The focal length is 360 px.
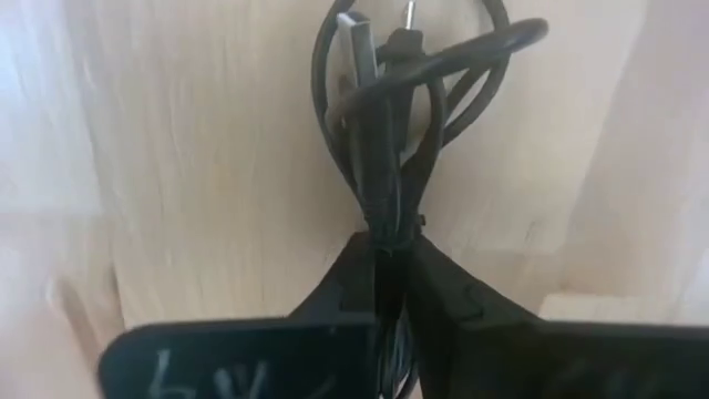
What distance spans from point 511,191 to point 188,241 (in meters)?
0.099

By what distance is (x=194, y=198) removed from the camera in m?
0.103

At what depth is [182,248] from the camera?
108mm

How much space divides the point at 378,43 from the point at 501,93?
37 millimetres

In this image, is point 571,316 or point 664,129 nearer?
point 664,129

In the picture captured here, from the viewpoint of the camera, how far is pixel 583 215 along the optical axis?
113 mm

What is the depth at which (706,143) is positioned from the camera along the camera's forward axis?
0.352 feet

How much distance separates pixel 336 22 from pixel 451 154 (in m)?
0.047

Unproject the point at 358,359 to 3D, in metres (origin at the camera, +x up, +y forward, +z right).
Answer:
(-0.016, 0.035, 0.000)

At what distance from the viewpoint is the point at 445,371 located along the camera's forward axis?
0.201ft

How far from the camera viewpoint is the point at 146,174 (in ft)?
0.328

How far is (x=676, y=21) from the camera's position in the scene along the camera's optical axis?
0.095 meters

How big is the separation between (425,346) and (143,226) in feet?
0.284

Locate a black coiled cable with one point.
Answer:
[404,78]

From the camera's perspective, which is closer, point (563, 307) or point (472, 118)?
point (472, 118)

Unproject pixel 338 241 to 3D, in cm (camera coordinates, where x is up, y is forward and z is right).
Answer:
(-1.3, 11.1, -0.5)

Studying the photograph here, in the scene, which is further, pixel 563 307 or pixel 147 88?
pixel 563 307

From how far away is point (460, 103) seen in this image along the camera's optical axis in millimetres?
98
